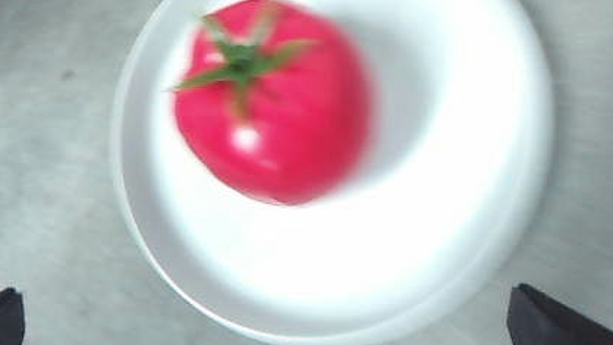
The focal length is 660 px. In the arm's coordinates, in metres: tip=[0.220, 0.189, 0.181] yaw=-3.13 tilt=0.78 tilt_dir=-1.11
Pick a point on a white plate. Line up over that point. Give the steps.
White plate: pixel (357, 267)
Where the gripper would land: (419, 338)
Gap right in the image: about -0.023 m
Gap up in the image: about 0.027 m
Image right, in the arm's axes = (cos(yaw), sin(yaw)) = (cos(-3.13), sin(-3.13)) = (-1.000, -0.012)
Image up, in the arm's axes = (-sin(yaw), cos(yaw)) = (0.012, -1.000)
Move = gap right * image right + gap up * image up = -0.023 * (-1.000, -0.012) + 0.027 * (0.012, -1.000) = (0.023, -0.027) m
New position = tip + move = (0.220, 0.189) + (0.023, -0.027) = (0.243, 0.162) m
Length of the move = sqrt(0.023^2 + (-0.027)^2) = 0.035 m
Lined up before moving (within 0.02 m)? 0.035 >= 0.02, so no
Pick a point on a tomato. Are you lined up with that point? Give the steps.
Tomato: pixel (274, 91)
Where the gripper would land: (419, 338)
Gap right in the image: about -0.033 m
Gap up in the image: about 0.080 m
Image right, in the arm's axes = (cos(yaw), sin(yaw)) = (cos(-3.13), sin(-3.13)) = (-1.000, -0.012)
Image up, in the arm's axes = (-sin(yaw), cos(yaw)) = (0.012, -1.000)
Move = gap right * image right + gap up * image up = -0.033 * (-1.000, -0.012) + 0.080 * (0.012, -1.000) = (0.034, -0.080) m
New position = tip + move = (0.220, 0.189) + (0.034, -0.080) = (0.254, 0.109) m
Length of the move = sqrt(0.034^2 + (-0.080)^2) = 0.087 m
Lined up (within 0.02 m)? 0.087 >= 0.02, so no
